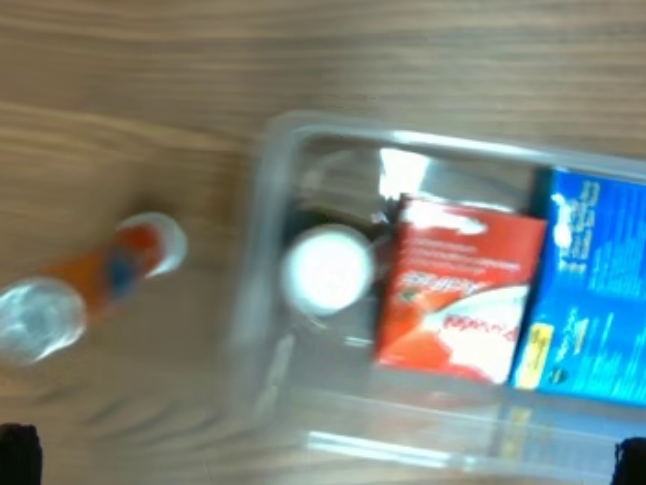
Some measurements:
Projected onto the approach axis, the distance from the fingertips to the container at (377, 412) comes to 204 mm.
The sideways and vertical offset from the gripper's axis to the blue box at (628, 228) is 151 mm to the right and 48 mm down.
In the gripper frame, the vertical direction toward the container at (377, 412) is down.
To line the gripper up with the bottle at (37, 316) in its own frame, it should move 97 mm to the left and 38 mm down.
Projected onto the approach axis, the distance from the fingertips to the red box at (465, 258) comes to 197 mm.
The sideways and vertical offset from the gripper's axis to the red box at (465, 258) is 71 mm to the right and 64 mm down.
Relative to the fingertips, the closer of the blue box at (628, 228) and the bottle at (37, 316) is the bottle.
